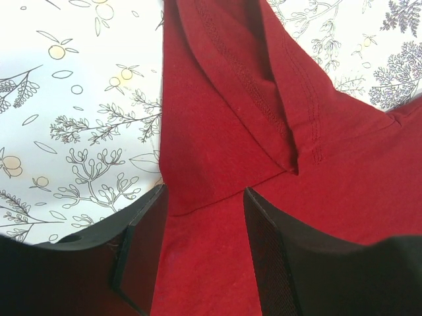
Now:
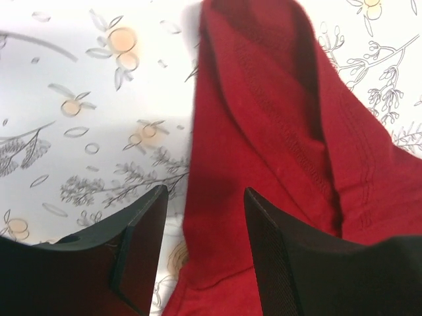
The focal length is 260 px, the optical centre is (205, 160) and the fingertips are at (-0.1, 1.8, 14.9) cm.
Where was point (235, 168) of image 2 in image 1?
[202, 107]
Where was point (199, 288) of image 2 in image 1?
[176, 215]
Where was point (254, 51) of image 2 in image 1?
[210, 3]
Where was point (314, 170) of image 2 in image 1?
[269, 109]
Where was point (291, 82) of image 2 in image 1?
[243, 31]
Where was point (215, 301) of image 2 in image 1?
[191, 231]
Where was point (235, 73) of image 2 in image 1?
[196, 21]
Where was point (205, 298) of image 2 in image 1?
[182, 225]
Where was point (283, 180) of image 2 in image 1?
[244, 119]
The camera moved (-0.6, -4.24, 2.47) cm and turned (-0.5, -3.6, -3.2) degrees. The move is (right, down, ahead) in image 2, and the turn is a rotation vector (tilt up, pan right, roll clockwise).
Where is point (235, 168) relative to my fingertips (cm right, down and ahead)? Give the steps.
Match in image 1: (202, 107)
Lens distortion: small
Without the rotation = (202, 107) rotated by (0.5, 3.6, 3.2) degrees = (221, 105)
Disparity in y = 105 - 168 = -63 px
Pixels from centre = 105 - 160 = -55 px
Depth = (focal length * move down - pixels from centre * move ahead) / disparity = (260 * (-4.24) - (-55) * 2.47) / (-63) = (-1102.4 - (-135.85)) / (-63) = -966.55 / (-63) = 15.3 cm
Right of the camera = (x - centre x) * depth / focal length = (235 - 205) * 15.3 / 260 = 1.8 cm
Down from the camera = (y - centre y) * depth / focal length = (168 - 160) * 15.3 / 260 = 0.5 cm
Offset = (right, down, depth) - fingertips = (1.8, 0.5, 15.3) - (-0.1, 1.8, 14.9) = (1.9, -1.3, 0.4) cm
Between the fingers? maybe
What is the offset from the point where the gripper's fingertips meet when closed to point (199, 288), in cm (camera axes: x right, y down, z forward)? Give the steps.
Match in image 1: (176, 215)
Lens distortion: small
Without the rotation = (176, 215) rotated by (0.5, 3.6, 3.2) degrees = (190, 211)
Disparity in y = 211 - 288 = -77 px
Pixels from centre = 211 - 160 = 51 px
Depth = (focal length * move down - pixels from centre * move ahead) / disparity = (260 * (-4.24) - 51 * 2.47) / (-77) = (-1102.4 - 125.97) / (-77) = -1228.37 / (-77) = 16.0 cm
Right of the camera = (x - centre x) * depth / focal length = (199 - 205) * 16.0 / 260 = -0.4 cm
Down from the camera = (y - centre y) * depth / focal length = (288 - 160) * 16.0 / 260 = 7.9 cm
Offset = (right, down, depth) - fingertips = (-0.4, 7.9, 16.0) - (-0.1, 1.8, 14.9) = (-0.3, 6.1, 1.1) cm
Between the fingers? no
